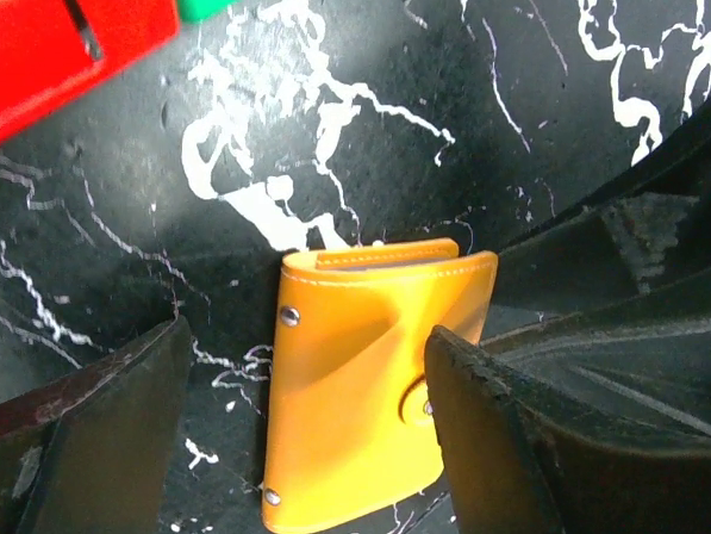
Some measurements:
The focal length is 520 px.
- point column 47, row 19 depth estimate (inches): 2.8
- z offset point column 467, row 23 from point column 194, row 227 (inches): 1.0
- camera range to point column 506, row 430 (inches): 3.4
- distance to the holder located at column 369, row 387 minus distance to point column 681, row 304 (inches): 1.8
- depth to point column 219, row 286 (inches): 5.8
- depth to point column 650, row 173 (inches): 6.3
